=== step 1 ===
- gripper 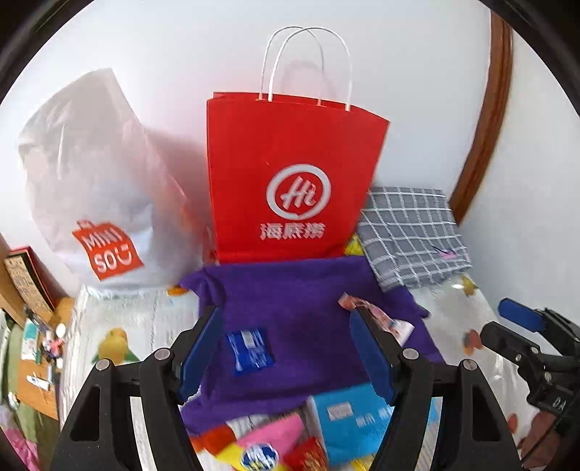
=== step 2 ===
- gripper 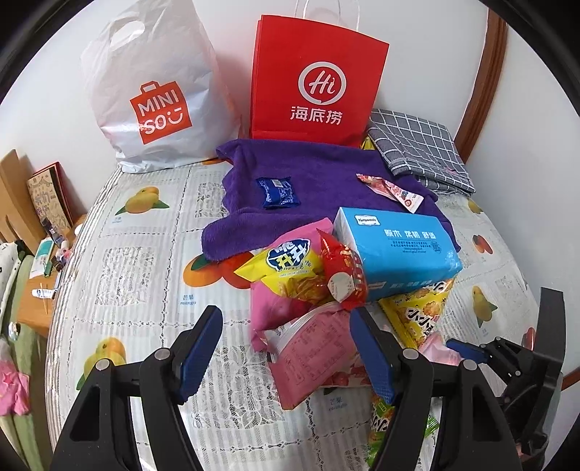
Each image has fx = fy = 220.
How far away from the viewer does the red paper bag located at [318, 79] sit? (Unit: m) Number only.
0.288
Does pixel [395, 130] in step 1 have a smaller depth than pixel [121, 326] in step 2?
no
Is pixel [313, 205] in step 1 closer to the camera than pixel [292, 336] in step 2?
no
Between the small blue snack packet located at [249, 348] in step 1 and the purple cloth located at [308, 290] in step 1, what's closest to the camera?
small blue snack packet
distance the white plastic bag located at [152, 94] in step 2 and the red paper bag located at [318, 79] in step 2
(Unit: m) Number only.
0.267
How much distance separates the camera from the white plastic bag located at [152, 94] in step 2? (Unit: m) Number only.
0.225
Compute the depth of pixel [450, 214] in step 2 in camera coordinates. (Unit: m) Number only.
0.378
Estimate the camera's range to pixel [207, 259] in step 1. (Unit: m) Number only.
0.360
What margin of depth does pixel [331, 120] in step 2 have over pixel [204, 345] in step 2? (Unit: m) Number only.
0.269
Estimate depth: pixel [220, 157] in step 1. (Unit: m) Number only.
0.222
